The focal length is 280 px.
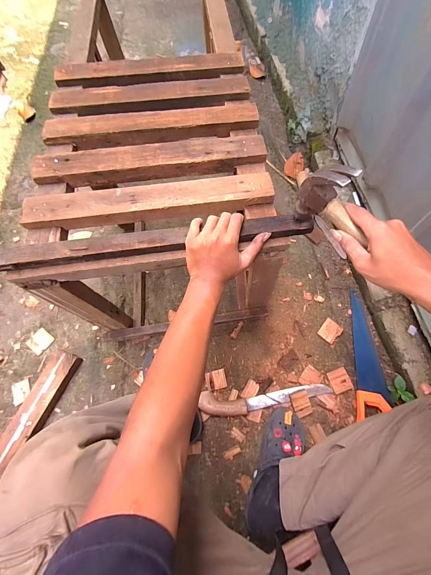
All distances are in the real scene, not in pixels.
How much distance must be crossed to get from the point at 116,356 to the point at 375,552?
0.700 metres

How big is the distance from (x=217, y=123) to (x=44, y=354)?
79.0 centimetres

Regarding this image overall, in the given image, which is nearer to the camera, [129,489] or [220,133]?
[129,489]

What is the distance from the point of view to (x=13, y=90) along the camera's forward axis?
4.389 ft

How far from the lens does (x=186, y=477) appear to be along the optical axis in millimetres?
736

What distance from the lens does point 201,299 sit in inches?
16.62

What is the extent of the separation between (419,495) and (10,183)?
1490mm

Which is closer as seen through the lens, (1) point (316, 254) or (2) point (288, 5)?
(1) point (316, 254)

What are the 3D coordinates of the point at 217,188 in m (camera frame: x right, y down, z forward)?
(0.007, -0.189, 0.519)

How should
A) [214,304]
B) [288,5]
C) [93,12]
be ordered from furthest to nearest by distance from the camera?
1. [288,5]
2. [93,12]
3. [214,304]

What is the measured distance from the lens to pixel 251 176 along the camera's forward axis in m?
0.526

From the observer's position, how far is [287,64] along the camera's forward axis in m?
1.147

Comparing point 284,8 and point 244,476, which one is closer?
point 244,476

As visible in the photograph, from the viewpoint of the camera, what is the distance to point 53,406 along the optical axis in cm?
81.4

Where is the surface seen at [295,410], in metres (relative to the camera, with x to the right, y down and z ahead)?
(0.215, 0.319, 0.758)

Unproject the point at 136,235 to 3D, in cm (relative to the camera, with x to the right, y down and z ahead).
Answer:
(-12.2, -8.6, 45.7)

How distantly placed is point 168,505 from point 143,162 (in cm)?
52.9

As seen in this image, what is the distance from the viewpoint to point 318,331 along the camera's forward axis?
83.3 cm

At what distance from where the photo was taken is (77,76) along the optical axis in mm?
682

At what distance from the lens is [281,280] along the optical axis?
2.958 feet

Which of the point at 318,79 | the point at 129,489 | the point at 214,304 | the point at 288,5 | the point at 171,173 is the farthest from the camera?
the point at 288,5

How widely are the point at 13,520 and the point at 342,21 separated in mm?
1283

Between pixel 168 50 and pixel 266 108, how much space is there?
64.7 cm
